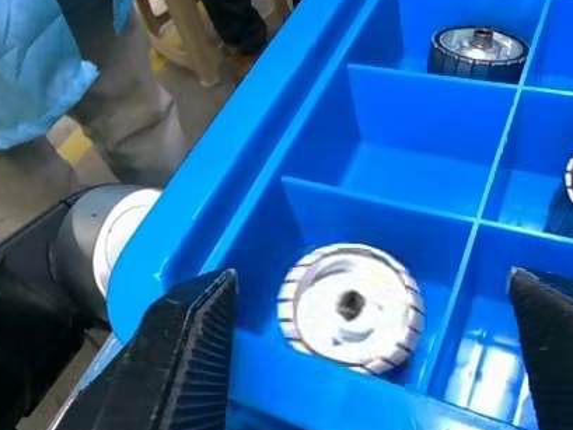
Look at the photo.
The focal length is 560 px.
[request] How far is the surface at (286, 292) from me, looking through this camera, in cm?
[reply] about 14 centimetres
[request] The surface at (331, 271) — depth, in cm?
[reply] about 14 centimetres
[request] how far past the surface at (208, 423) is the surface at (192, 170), depth-wise
Use cm.
[reply] about 6 centimetres
[request] The surface at (44, 289): how much farther than the surface at (412, 285), in cm?
[reply] about 16 centimetres
[request] Depth to the surface at (208, 425), please. Use cm.
[reply] about 8 centimetres
[request] distance from the surface at (286, 292) to the surface at (208, 423), in cm?
[reply] about 6 centimetres
[request] what's the real distance the surface at (412, 285) to the surface at (44, 289)
Use cm.
[reply] about 22 centimetres
